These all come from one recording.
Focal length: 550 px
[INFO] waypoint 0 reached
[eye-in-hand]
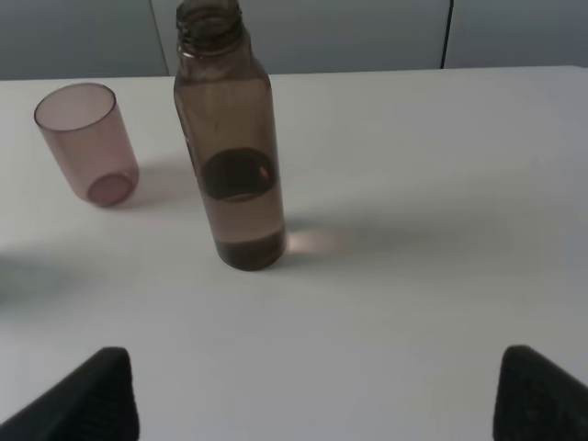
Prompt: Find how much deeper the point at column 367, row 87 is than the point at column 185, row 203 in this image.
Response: about 9.3 cm

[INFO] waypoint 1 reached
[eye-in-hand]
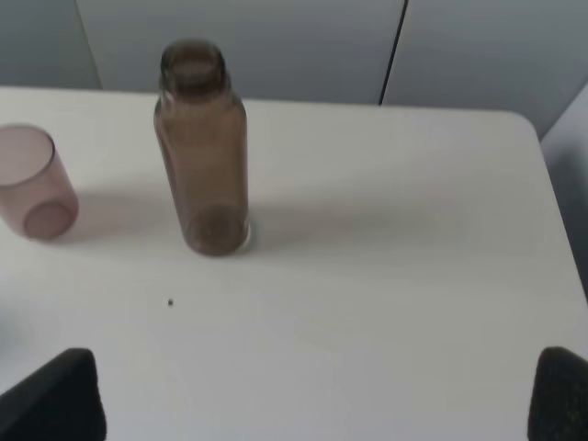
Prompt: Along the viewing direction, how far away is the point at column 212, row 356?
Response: about 44.1 cm

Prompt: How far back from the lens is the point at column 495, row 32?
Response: about 69.1 cm

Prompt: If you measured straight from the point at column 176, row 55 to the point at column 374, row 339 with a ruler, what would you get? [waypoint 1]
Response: about 26.7 cm

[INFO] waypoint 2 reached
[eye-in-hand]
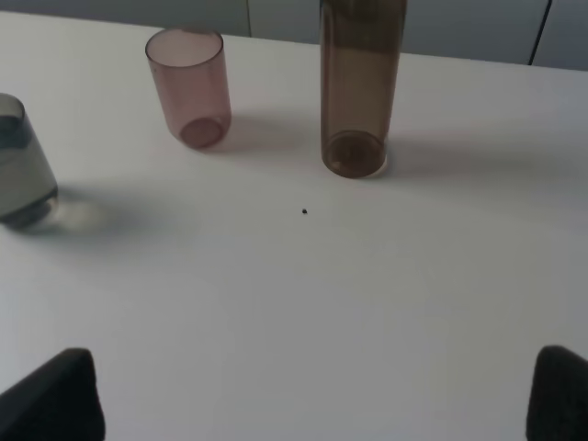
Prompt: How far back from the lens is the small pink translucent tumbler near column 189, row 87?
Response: about 46.6 cm

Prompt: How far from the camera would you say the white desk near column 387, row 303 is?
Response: about 40.2 cm

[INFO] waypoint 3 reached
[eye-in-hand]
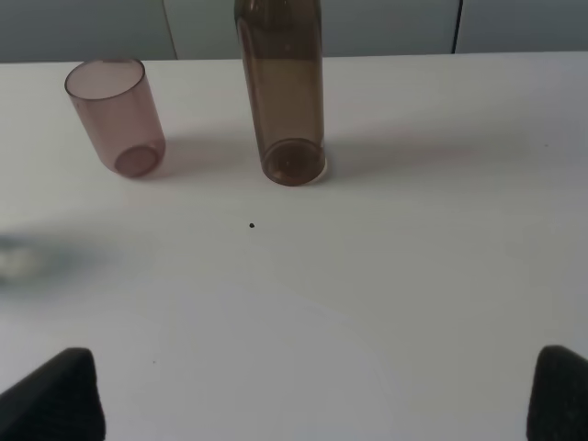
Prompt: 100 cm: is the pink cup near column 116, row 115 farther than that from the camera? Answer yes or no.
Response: no

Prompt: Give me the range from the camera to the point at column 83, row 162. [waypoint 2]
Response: about 51.6 cm

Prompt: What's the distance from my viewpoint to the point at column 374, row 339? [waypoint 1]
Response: about 45.6 cm

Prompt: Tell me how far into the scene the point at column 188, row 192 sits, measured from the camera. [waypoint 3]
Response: about 49.3 cm

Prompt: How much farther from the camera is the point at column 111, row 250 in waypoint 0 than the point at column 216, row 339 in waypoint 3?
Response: 8.1 cm

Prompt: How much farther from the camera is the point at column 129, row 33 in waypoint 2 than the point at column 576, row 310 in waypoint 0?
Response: 24.5 cm

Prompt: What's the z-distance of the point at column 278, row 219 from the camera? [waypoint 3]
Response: about 46.2 cm

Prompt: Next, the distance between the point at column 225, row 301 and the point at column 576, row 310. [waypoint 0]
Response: about 25.9 cm

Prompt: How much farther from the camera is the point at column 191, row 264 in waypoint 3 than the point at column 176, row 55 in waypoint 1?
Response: 9.6 cm

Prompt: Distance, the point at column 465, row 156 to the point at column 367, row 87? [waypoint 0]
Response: about 14.0 cm

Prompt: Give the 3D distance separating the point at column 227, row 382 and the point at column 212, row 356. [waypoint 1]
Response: about 2.5 cm

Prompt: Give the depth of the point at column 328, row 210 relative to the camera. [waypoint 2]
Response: about 46.2 cm

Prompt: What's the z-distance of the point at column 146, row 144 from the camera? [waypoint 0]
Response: about 56.1 cm

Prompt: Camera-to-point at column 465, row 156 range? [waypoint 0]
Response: about 51.7 cm

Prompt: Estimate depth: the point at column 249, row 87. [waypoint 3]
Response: about 41.9 cm

